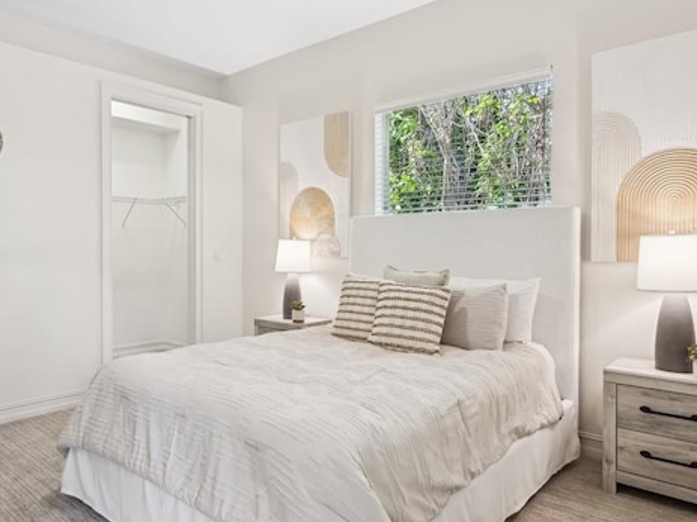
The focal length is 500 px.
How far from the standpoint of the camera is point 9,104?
3228 millimetres

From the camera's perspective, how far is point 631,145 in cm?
282

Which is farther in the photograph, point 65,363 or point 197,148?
point 197,148

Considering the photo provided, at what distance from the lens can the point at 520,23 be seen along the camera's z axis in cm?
326

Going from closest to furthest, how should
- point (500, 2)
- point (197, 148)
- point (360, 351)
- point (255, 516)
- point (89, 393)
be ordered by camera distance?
point (255, 516) < point (89, 393) < point (360, 351) < point (500, 2) < point (197, 148)

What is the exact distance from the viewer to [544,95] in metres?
3.20

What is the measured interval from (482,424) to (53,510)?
1.87 metres

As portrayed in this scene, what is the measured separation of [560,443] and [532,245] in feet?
3.50

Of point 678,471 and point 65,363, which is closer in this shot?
point 678,471

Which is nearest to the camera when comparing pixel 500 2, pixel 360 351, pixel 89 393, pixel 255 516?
pixel 255 516

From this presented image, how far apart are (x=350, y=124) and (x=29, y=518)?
3.24 metres

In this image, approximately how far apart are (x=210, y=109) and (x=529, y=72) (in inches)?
110

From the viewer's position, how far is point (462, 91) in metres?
3.47

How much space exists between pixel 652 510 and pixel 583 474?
386mm

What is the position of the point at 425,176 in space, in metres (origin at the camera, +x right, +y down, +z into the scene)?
(0.55, -0.61, 3.71)

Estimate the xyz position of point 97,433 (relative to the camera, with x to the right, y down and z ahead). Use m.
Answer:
(-1.05, 0.72, 2.03)

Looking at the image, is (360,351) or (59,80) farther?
(59,80)

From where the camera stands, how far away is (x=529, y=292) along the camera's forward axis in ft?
9.56

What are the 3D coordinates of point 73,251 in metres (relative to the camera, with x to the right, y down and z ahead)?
(-2.07, -0.07, 3.61)

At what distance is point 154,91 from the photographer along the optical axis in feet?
13.4

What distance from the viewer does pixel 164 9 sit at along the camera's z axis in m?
3.56

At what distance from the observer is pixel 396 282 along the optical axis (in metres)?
3.05

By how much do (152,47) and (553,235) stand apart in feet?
11.7
